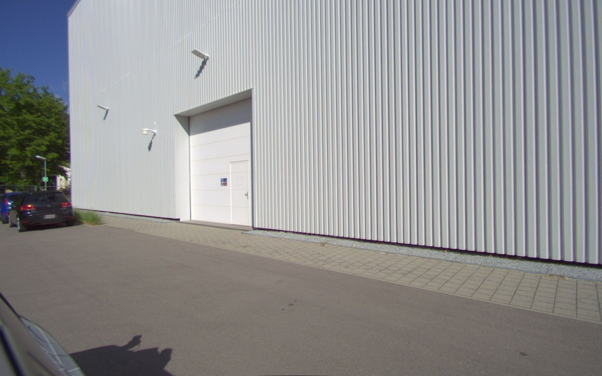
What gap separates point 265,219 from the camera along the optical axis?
367 inches

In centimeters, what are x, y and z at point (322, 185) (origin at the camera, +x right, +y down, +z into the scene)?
(66, -4, 792)

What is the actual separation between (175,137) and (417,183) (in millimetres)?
10243

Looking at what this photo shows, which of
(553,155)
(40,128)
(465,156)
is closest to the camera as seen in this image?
(553,155)

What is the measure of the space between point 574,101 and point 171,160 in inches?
499

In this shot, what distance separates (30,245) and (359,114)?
973 cm

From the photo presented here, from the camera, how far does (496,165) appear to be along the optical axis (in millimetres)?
5391

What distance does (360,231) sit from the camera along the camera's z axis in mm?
7210

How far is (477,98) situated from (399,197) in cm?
229

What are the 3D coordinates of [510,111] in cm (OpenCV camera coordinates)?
(360, -123, 526)

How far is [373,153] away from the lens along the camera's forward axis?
696 centimetres

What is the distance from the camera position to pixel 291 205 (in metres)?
8.62

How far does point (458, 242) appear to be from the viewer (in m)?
5.81

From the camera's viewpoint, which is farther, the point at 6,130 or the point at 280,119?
the point at 6,130

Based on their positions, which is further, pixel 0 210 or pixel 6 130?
pixel 6 130

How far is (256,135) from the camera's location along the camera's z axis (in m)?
9.59

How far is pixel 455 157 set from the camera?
582cm

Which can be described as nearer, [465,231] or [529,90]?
[529,90]

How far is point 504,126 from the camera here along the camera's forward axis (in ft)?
17.5

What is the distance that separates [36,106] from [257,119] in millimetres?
38422

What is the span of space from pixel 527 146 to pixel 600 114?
94 centimetres

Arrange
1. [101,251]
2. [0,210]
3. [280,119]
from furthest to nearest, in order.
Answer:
[0,210], [280,119], [101,251]

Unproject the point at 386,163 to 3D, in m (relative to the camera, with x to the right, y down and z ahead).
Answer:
(1.95, -0.49, 6.76)
